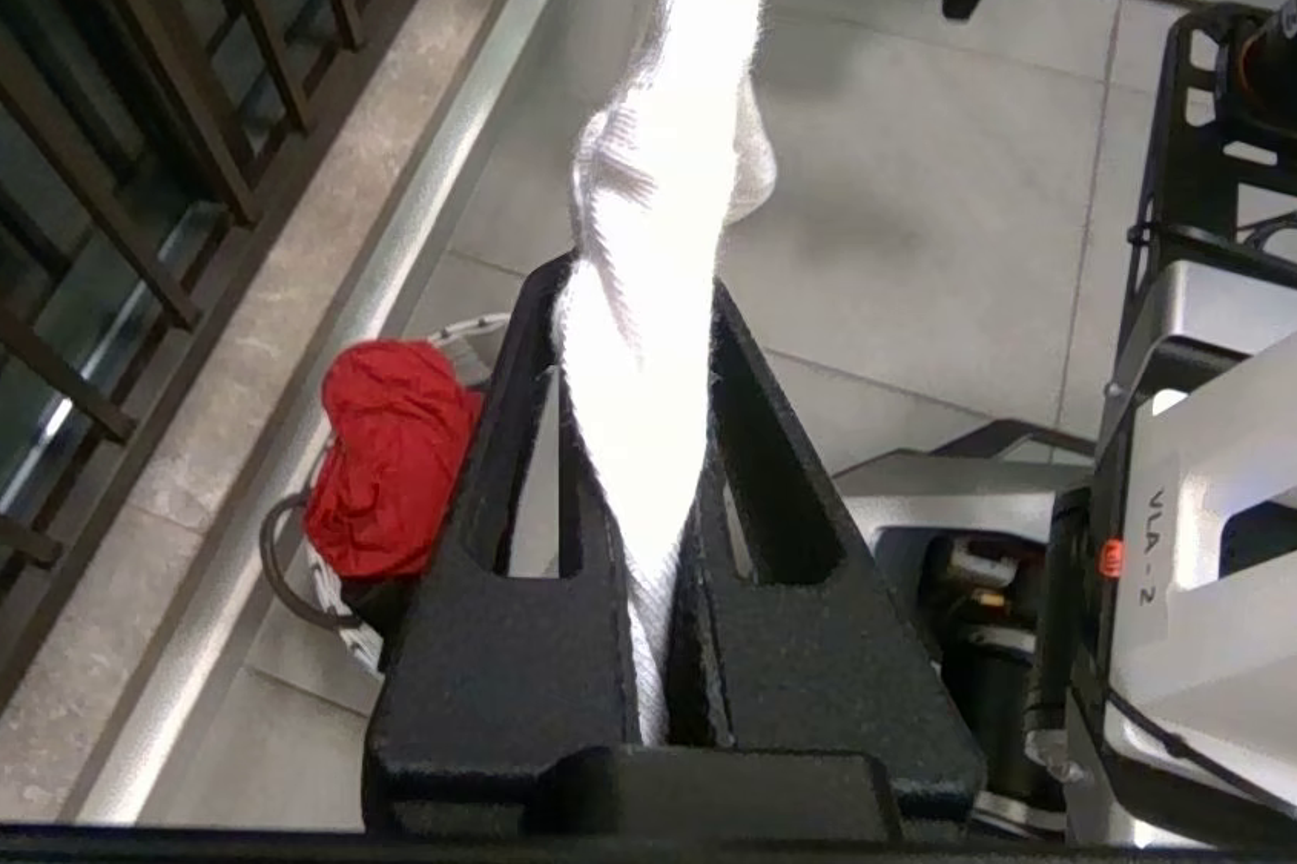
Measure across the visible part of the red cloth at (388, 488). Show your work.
Real size: about 21.0 cm
Endpoints: (377, 577), (409, 341)
Apparent size = sqrt((409 - 377)^2 + (577 - 341)^2) = 238 px
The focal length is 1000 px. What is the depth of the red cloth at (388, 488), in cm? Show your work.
Depth = focal length * real size / apparent size = 1000 * 21.0 / 238 = 88.2 cm
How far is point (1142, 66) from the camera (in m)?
1.49
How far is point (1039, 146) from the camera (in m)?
1.43
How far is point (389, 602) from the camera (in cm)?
86.0
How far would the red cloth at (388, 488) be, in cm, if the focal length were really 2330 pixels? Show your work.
Depth = focal length * real size / apparent size = 2330 * 21.0 / 238 = 205.6 cm
